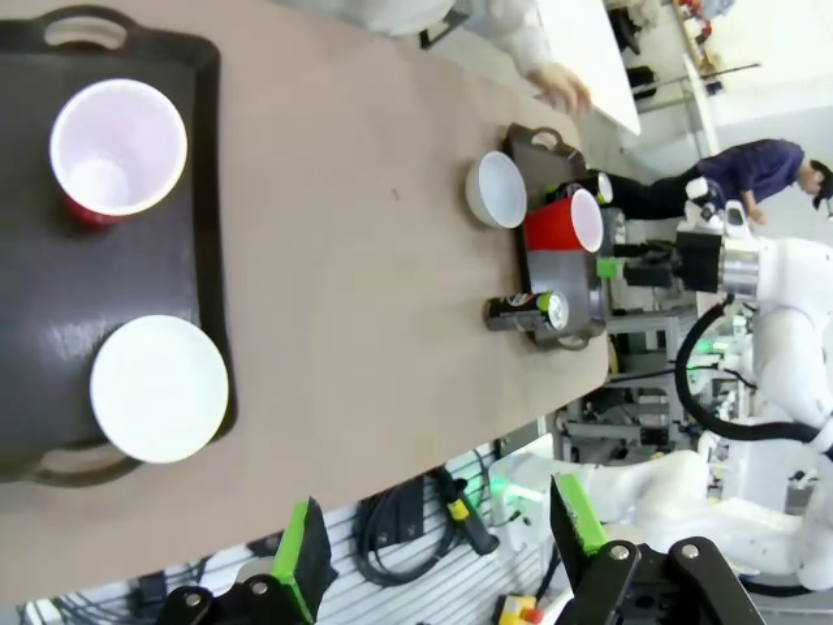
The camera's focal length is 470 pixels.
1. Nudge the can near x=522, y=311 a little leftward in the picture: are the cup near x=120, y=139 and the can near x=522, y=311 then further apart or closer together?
closer together
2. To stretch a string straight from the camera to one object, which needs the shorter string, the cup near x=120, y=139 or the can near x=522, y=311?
the cup
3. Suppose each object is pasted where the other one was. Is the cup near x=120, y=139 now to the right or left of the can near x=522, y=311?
right
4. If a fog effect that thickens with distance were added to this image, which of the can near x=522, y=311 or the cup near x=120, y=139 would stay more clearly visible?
the cup
